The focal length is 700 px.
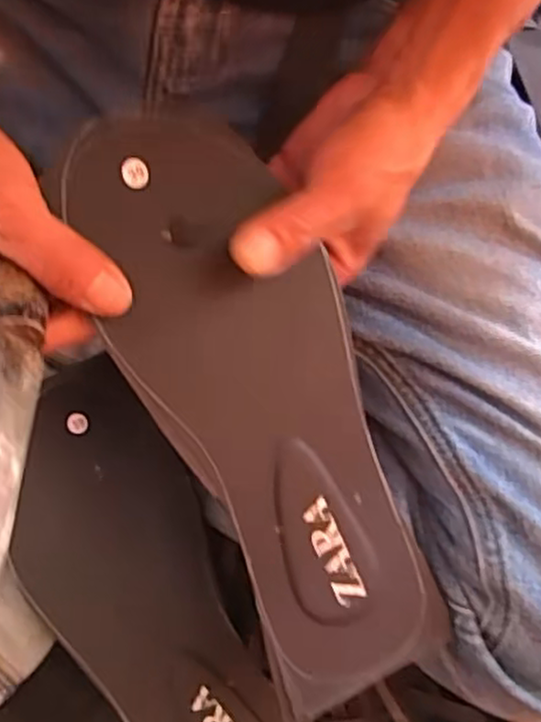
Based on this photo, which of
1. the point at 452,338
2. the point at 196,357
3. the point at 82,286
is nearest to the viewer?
the point at 82,286

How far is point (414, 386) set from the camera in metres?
0.34

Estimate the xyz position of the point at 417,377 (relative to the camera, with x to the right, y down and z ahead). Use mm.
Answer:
(69, 8, 334)

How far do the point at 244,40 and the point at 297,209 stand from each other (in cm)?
11.5

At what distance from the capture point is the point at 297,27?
1.132 feet

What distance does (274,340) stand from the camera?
0.31 m

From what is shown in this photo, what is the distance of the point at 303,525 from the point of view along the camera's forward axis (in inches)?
11.79

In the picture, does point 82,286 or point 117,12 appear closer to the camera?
point 82,286

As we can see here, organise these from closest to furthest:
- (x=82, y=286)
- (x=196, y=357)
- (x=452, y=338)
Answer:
(x=82, y=286)
(x=196, y=357)
(x=452, y=338)

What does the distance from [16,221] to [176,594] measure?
20.4cm

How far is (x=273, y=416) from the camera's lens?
0.30 metres

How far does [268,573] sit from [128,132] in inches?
7.61

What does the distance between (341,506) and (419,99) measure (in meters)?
0.18

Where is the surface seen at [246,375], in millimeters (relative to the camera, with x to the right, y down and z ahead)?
(-11, 7, 304)

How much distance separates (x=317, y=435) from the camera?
1.001 ft

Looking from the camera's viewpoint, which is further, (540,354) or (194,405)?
(540,354)

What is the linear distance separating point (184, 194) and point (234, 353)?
0.07 meters

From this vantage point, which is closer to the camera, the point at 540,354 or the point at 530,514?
the point at 530,514

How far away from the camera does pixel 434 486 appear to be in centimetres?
32.0

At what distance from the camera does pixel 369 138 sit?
0.29m

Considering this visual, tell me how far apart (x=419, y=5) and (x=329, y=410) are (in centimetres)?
18.3

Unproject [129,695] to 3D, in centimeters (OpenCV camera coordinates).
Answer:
(-7.0, 16.6, 34.1)

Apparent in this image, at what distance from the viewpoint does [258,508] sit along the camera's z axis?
29.7 centimetres
